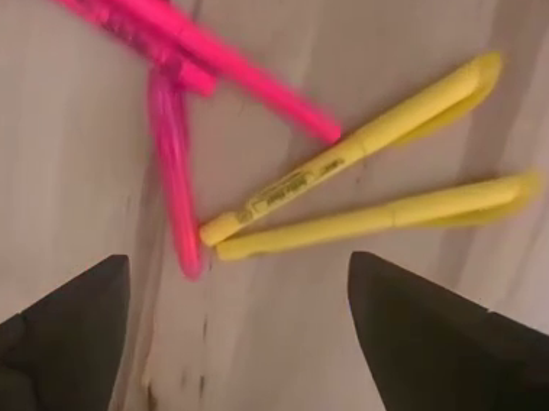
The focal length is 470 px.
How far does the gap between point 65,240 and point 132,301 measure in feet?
0.132

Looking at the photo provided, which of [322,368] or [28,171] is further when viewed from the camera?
[322,368]

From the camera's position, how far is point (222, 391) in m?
0.224

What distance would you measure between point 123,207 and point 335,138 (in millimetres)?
92

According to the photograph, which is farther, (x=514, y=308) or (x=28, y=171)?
(x=514, y=308)

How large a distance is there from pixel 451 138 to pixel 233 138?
0.091 metres

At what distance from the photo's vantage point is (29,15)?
0.165 meters

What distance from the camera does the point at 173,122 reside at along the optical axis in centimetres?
18.1

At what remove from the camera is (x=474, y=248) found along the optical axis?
0.225 metres

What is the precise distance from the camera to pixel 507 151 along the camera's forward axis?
0.706 feet

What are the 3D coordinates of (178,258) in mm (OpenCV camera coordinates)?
(-41, 23, 198)

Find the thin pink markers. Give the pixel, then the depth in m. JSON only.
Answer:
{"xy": [151, 23], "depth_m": 0.169}

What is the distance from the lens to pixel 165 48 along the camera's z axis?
0.570 ft

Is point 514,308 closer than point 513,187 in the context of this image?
No

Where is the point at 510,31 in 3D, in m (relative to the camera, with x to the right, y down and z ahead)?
(0.092, -0.070, 0.201)

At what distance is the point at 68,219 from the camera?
18.9 cm

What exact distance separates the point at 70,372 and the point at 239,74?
14.1cm

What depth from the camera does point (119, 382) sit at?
8.41 inches
